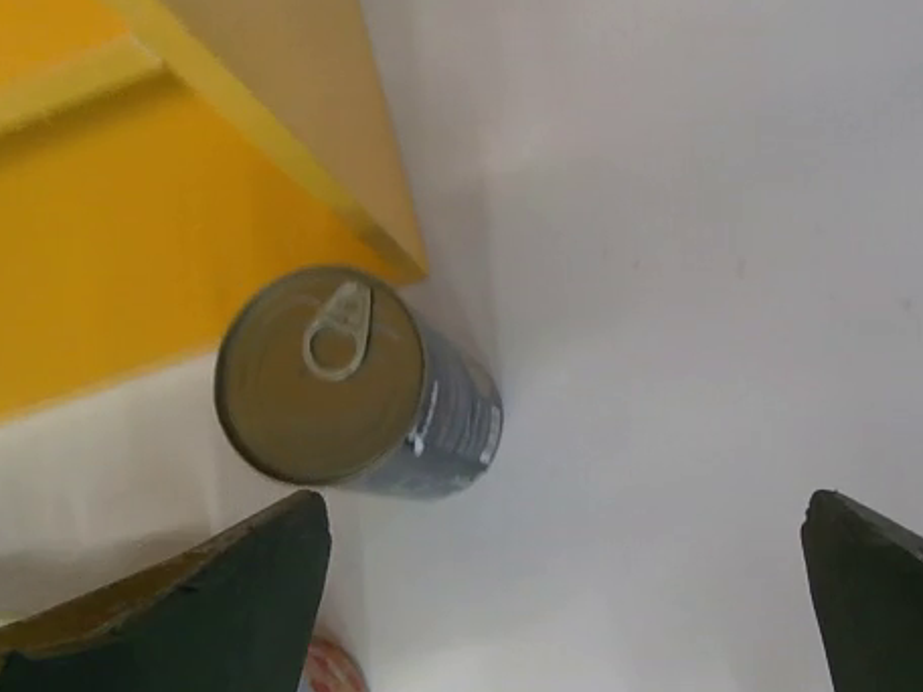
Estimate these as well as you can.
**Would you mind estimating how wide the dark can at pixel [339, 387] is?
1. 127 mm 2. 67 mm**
2

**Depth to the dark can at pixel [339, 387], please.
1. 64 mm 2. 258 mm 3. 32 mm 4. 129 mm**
2

